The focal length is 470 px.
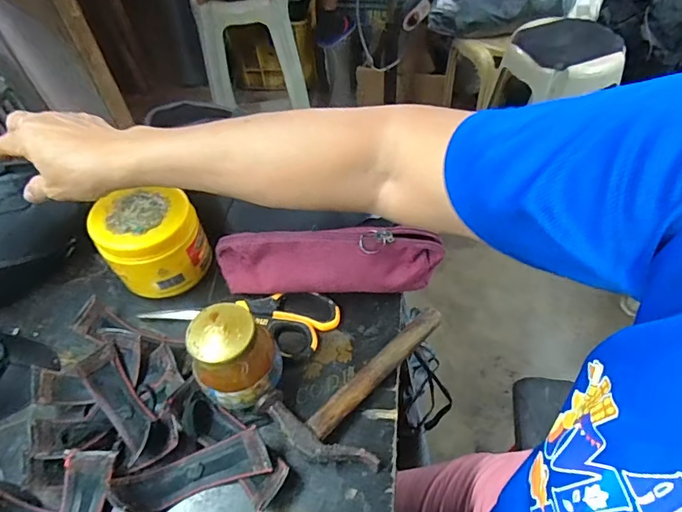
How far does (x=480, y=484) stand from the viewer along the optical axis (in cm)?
49.8

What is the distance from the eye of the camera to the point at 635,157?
19.8 cm

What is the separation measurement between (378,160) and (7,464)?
1.327ft

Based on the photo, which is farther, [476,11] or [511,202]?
[476,11]

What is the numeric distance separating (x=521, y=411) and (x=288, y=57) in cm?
137.4

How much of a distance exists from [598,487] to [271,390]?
0.893 ft

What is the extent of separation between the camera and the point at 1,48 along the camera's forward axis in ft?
5.932

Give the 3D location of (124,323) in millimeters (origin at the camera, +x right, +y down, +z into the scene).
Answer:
(-219, 70, 486)

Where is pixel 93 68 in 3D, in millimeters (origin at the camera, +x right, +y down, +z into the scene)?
(-612, -464, 1219)

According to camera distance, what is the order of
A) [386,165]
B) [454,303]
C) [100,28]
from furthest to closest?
[100,28], [454,303], [386,165]

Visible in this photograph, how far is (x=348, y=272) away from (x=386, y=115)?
0.176 metres

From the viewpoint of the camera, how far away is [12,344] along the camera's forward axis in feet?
1.529

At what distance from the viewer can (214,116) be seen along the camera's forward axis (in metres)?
0.570

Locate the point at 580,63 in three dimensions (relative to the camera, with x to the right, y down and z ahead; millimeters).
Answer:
(558, -446, 1062)

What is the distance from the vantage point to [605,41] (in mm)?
1068

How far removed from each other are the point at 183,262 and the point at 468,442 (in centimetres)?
86.7

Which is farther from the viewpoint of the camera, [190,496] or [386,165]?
[190,496]

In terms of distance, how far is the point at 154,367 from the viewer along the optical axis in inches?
17.54

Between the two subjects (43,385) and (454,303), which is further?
(454,303)

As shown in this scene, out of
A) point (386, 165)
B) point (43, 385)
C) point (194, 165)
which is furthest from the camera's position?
point (43, 385)

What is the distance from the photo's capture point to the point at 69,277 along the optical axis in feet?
1.782

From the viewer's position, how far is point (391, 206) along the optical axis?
349 mm

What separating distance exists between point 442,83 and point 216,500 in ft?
5.251
